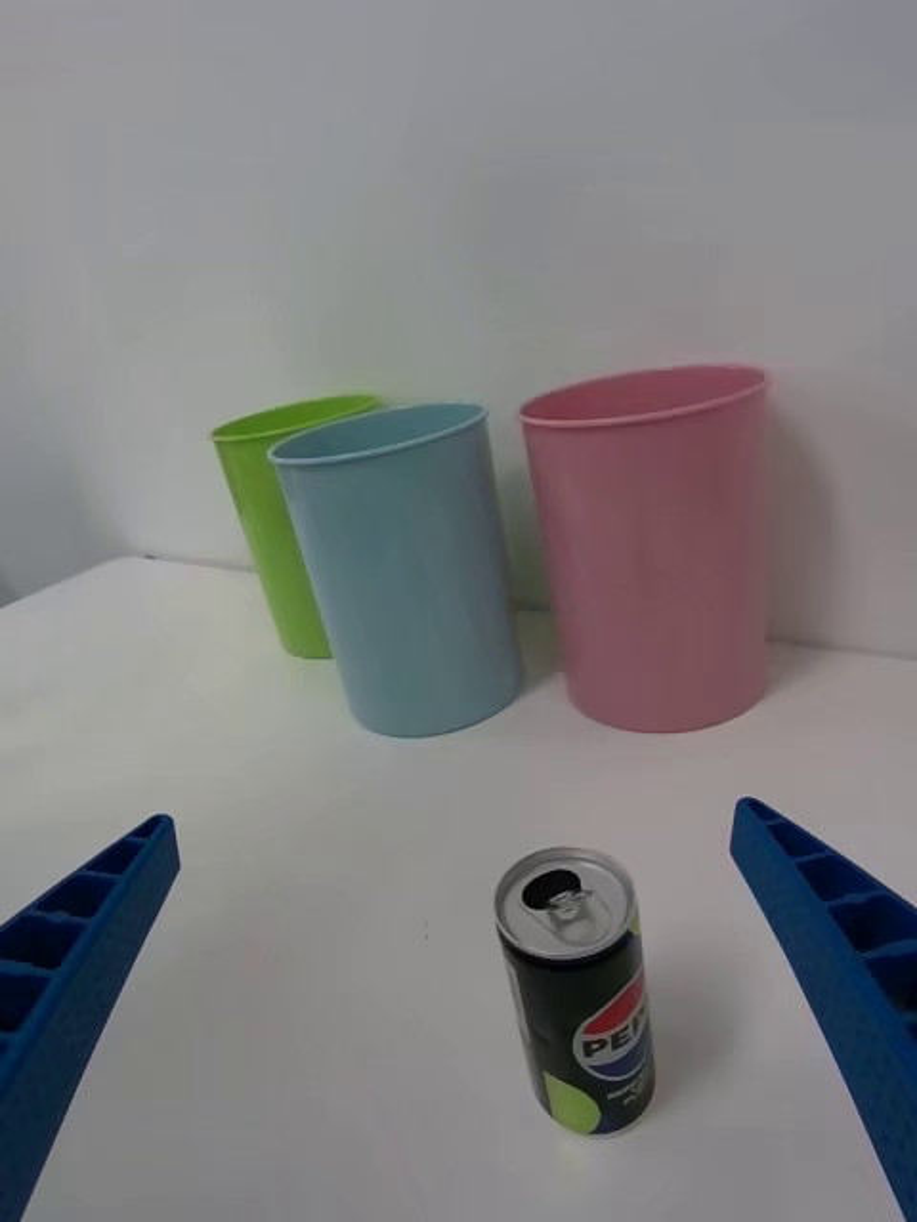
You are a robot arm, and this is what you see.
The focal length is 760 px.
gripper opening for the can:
0.048 m
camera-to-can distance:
0.260 m
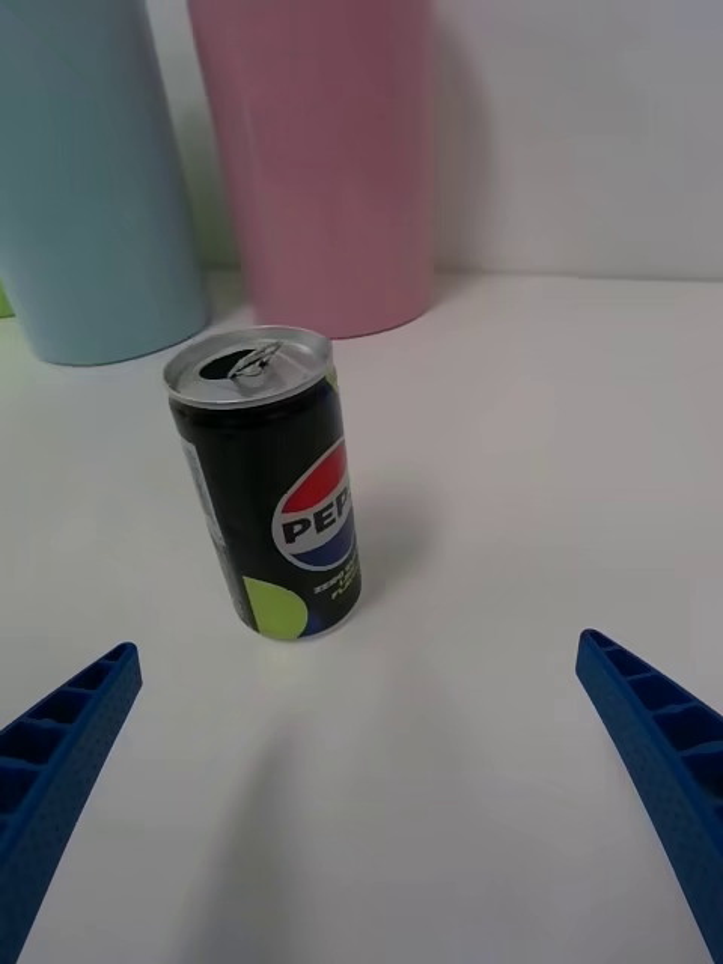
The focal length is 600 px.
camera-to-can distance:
0.177 m
